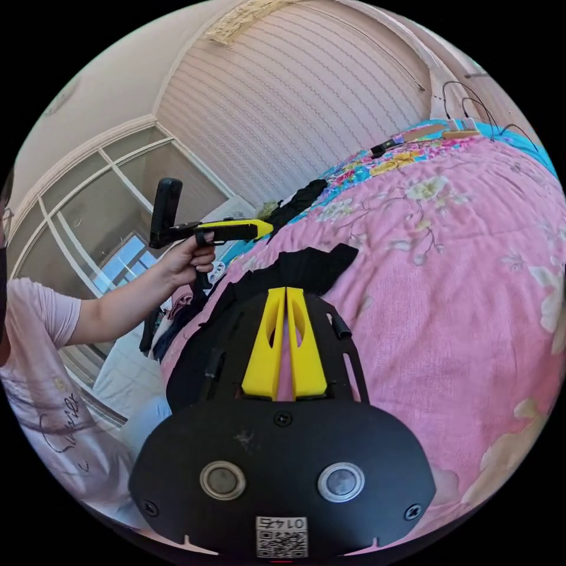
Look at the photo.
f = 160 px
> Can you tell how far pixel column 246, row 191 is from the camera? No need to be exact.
160 centimeters.
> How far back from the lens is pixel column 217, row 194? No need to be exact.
Depth: 165 centimeters.
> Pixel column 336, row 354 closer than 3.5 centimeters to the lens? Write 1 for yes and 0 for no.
0
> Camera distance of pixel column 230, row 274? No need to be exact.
The depth is 69 centimeters.
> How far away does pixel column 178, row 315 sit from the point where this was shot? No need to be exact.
Pixel column 178, row 315 sits about 65 centimeters away.
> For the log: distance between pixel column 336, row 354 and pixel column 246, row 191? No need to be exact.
They're about 194 centimeters apart.
